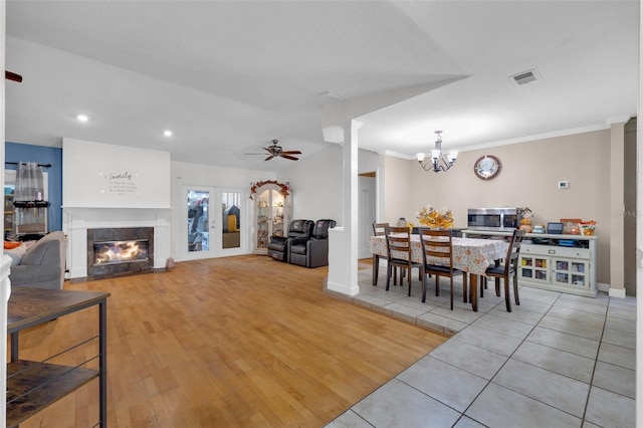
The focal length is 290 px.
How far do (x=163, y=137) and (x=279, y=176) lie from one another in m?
3.70

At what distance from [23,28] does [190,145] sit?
3.39m

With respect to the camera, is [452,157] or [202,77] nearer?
[202,77]

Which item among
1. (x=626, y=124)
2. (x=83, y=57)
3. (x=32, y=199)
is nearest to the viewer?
(x=83, y=57)

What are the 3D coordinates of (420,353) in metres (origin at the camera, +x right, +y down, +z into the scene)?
(0.86, 1.20, 2.48)

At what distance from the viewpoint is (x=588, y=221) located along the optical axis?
168 inches

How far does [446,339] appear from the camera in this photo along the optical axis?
9.00ft

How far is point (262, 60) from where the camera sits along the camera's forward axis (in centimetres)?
290

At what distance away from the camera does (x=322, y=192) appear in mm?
7508

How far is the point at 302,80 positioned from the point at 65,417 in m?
3.48

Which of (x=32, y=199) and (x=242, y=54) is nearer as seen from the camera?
(x=242, y=54)

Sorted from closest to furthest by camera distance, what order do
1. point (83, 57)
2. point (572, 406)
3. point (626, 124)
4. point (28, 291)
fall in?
point (28, 291), point (572, 406), point (83, 57), point (626, 124)

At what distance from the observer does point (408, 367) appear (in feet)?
7.35

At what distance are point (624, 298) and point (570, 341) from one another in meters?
2.13

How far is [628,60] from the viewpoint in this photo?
8.31ft

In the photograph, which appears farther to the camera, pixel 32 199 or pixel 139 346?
pixel 32 199

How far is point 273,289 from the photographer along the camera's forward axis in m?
4.50

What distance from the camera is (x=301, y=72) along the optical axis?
313cm

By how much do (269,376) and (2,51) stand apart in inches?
87.6

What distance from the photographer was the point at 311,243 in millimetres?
6254

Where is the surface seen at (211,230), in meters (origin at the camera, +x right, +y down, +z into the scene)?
(-2.88, 0.43, 7.51)

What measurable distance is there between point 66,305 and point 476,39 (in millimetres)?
3156

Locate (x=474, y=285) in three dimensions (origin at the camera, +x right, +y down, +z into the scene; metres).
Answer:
(1.74, 0.82, 3.26)
